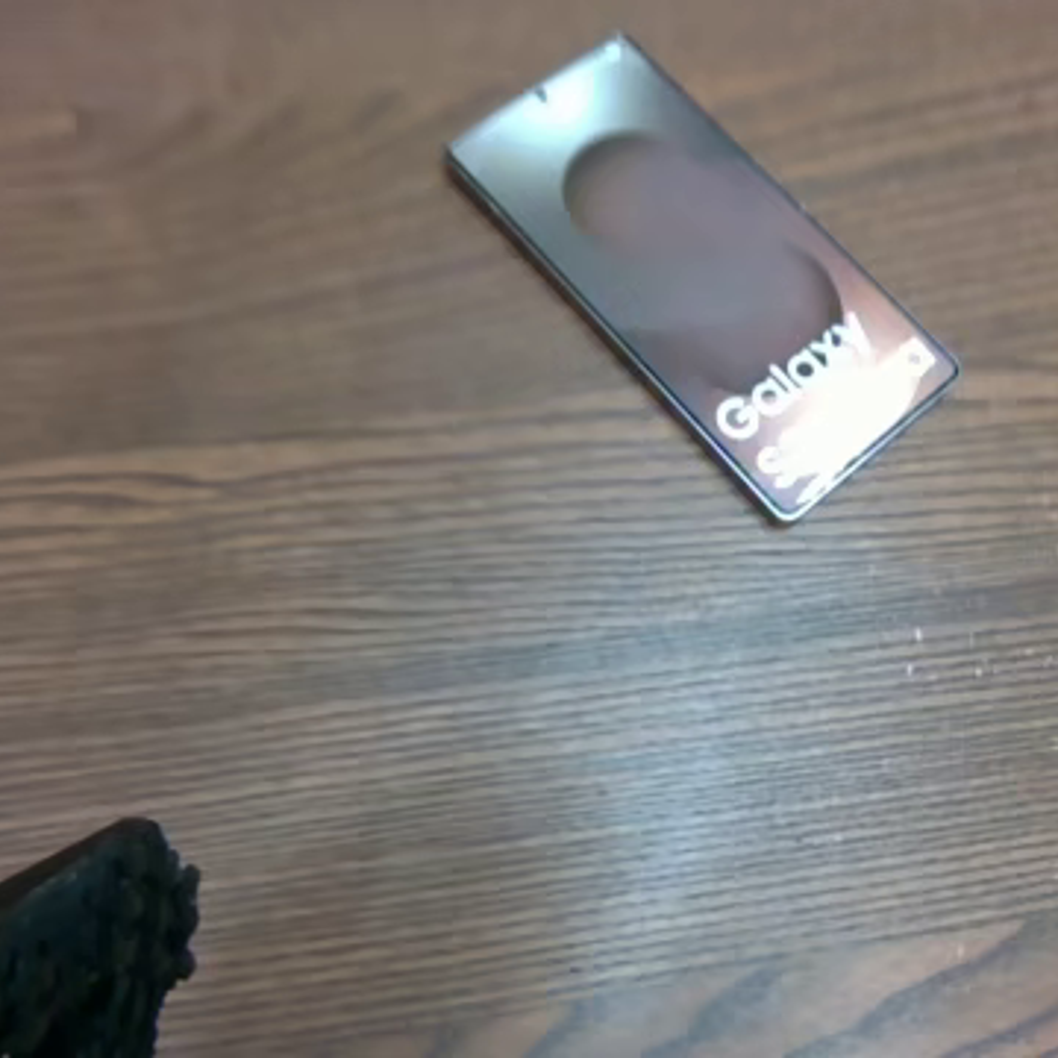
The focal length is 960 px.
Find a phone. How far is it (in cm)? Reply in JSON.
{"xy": [742, 310], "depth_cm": 29.5}
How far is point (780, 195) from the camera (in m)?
0.308
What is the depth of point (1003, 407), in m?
0.302
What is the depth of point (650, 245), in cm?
29.9
